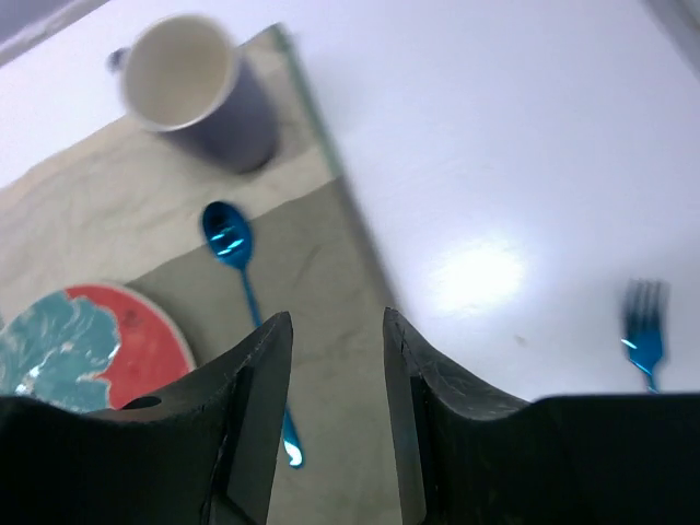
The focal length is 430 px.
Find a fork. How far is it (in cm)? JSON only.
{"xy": [643, 334], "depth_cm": 27.7}
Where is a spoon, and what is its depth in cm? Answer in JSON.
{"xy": [235, 243], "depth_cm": 33.4}
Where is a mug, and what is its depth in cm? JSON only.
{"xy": [197, 88], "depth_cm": 28.4}
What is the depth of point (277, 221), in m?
0.339
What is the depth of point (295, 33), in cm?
36.7
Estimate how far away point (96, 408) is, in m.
0.341
